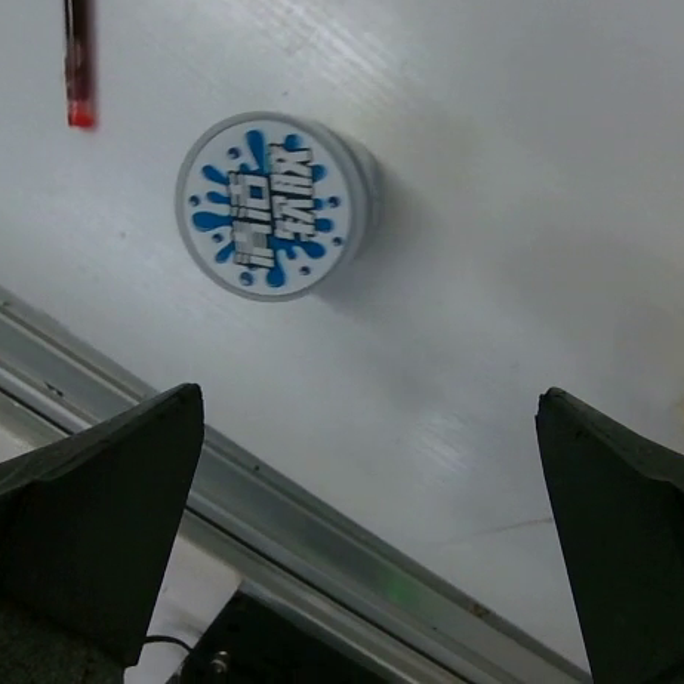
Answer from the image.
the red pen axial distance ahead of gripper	6 inches
